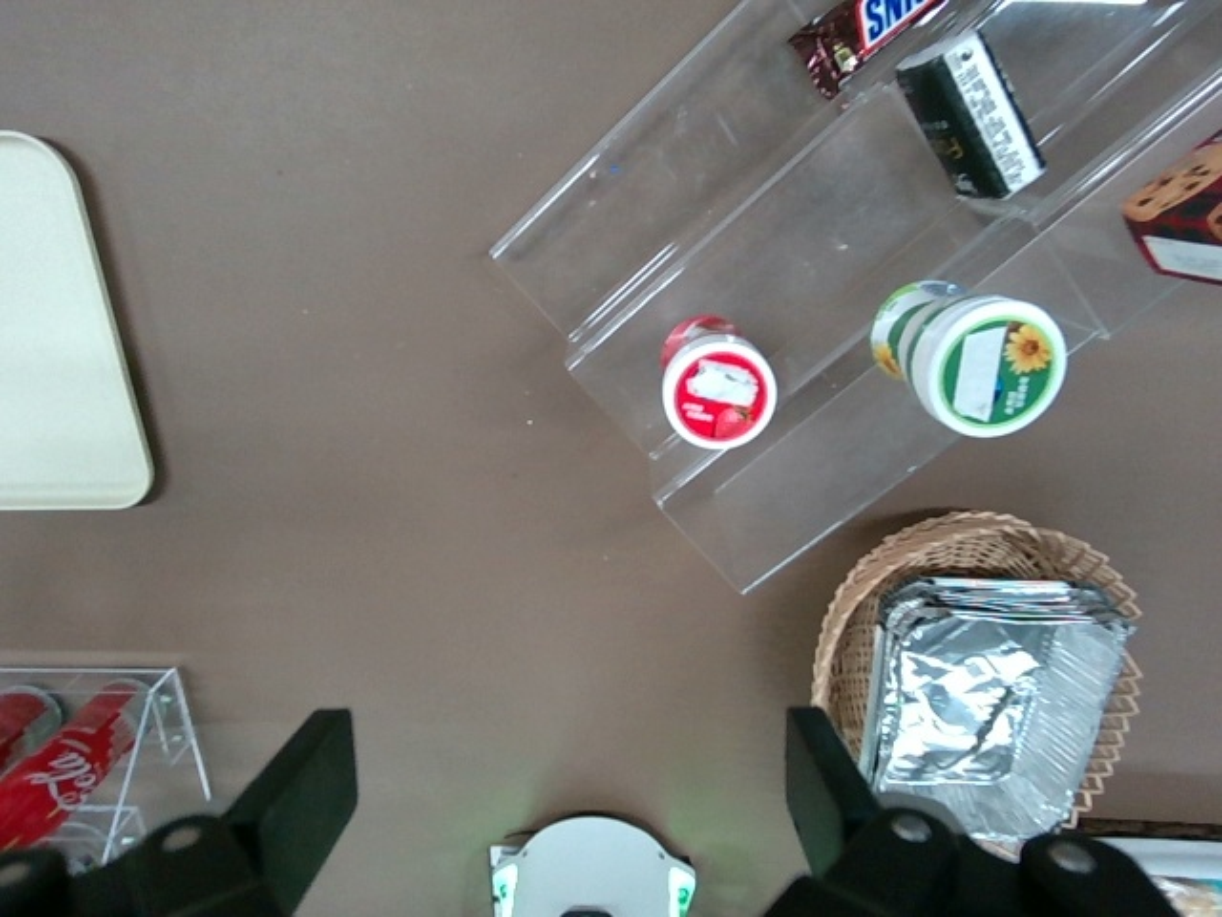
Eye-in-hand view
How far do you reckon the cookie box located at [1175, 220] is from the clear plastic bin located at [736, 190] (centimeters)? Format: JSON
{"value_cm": 24.9}

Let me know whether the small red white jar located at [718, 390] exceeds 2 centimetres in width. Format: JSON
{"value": true}

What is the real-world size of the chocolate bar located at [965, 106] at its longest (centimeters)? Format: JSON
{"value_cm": 7.7}

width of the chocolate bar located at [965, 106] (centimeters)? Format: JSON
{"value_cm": 4.3}

